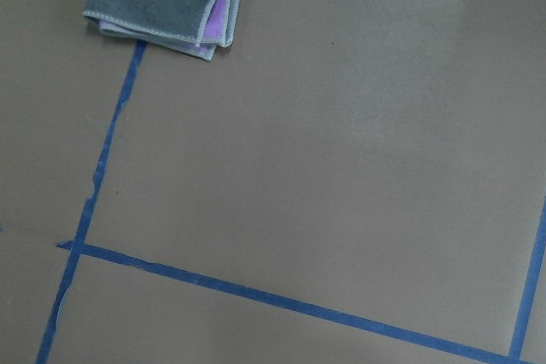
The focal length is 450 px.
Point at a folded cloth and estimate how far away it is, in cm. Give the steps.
Position in the image: (162, 20)
Edges: (99, 30), (234, 30)
Apparent size = 234 − 99 = 135 px
True size ≈ 12.4 cm
Depth = focal length × true size / apparent size = 450 × 12.4 / 135 = 41.3 cm
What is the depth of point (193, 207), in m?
0.416
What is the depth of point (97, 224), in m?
0.416
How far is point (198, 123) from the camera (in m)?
0.422
